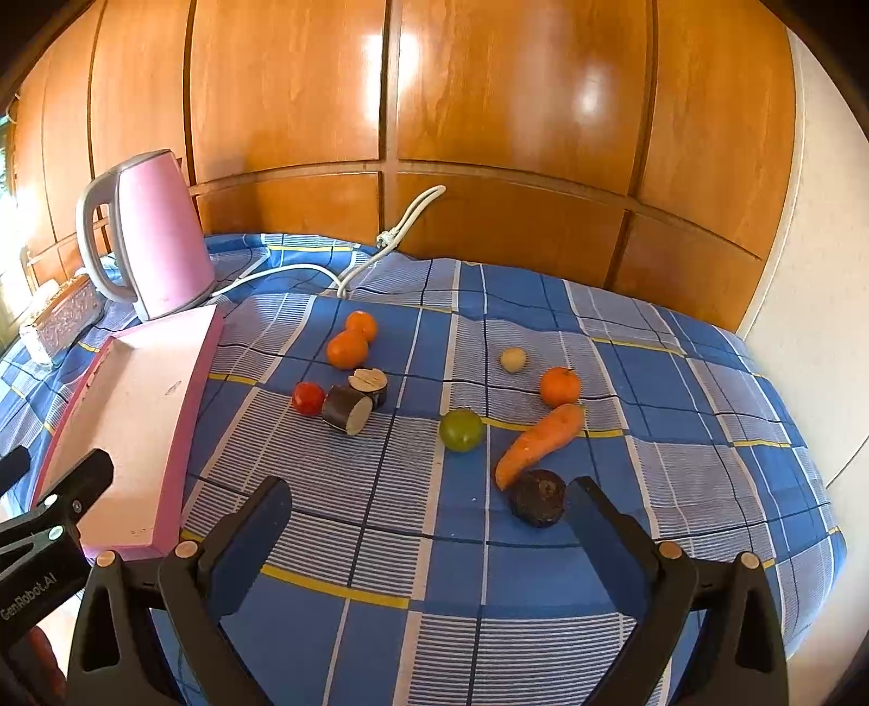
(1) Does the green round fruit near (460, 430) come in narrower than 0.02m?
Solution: no
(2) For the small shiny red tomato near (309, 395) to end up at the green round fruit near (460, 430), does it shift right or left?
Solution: right
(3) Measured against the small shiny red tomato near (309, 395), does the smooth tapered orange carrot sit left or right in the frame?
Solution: right
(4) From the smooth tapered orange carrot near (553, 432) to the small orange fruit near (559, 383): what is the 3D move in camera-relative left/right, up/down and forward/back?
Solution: right 0.019m, up 0.038m and forward 0.035m
